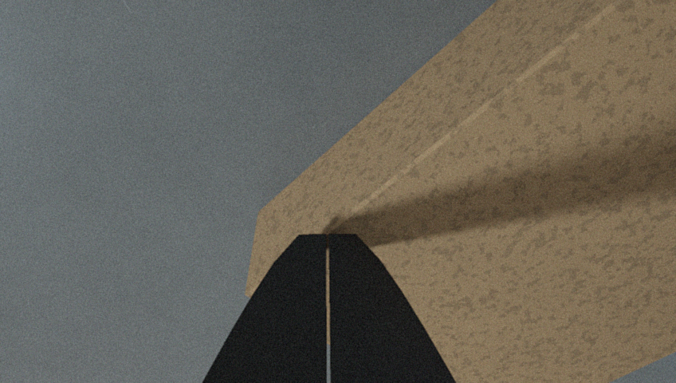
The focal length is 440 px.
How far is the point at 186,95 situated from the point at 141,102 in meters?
0.01

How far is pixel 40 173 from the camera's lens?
14.0 cm

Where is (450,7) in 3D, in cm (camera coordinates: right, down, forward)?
(3.0, -4.9, 11.7)

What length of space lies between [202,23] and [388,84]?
0.05 metres

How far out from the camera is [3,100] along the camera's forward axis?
12.6 centimetres

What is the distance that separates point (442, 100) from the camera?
0.347 feet

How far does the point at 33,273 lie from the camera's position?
6.44 inches

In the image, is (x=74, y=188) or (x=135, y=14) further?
(x=74, y=188)

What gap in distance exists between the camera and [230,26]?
11.7cm

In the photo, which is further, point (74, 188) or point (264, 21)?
point (74, 188)

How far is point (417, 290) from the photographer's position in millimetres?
122

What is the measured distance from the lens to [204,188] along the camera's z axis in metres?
0.15

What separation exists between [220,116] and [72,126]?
0.04 metres

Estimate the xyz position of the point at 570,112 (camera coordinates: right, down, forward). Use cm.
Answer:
(4.9, -1.7, 9.3)

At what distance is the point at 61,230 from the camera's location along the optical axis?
0.502 feet

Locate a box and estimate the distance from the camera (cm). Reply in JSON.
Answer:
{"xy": [517, 192], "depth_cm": 10.5}

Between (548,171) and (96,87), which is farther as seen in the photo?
(96,87)

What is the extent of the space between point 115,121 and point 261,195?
50 millimetres
